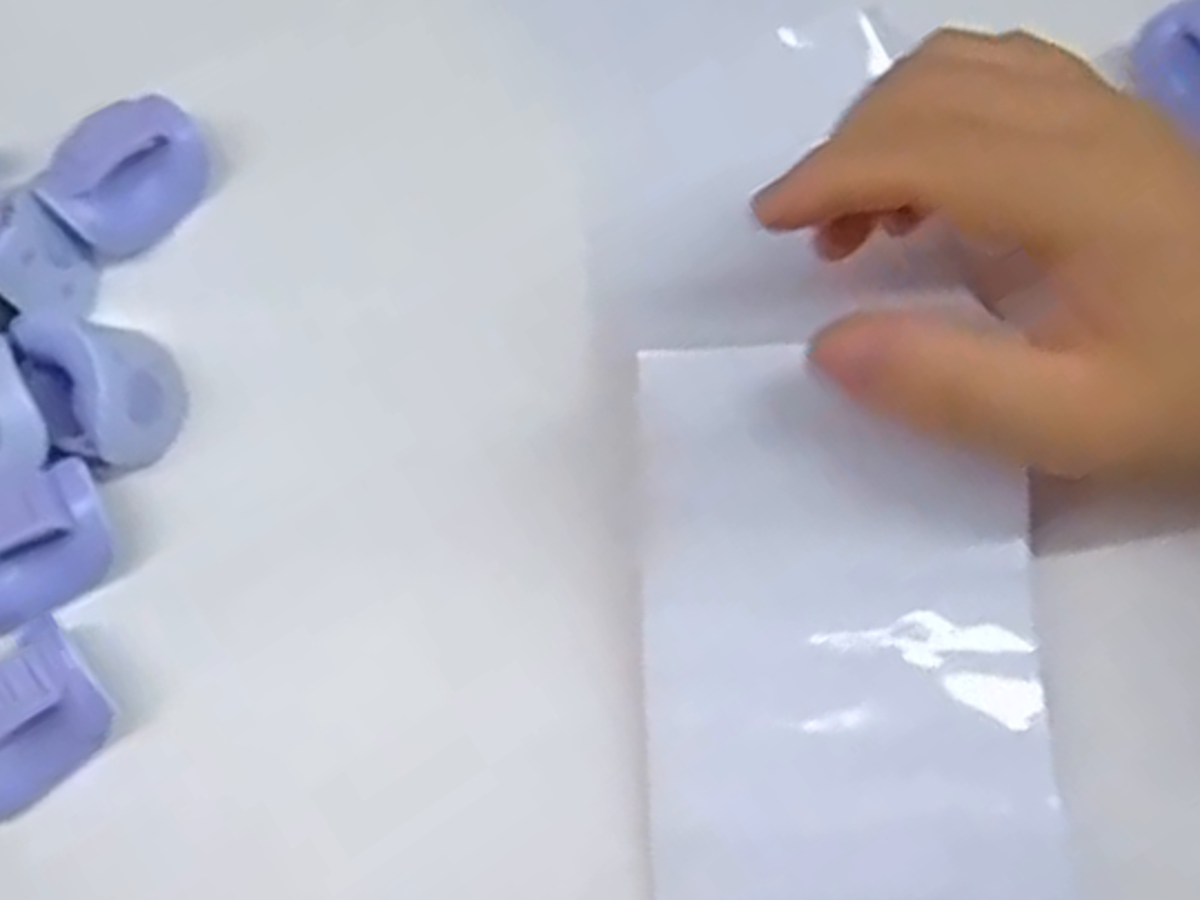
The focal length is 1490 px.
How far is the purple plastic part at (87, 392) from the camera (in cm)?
35.3
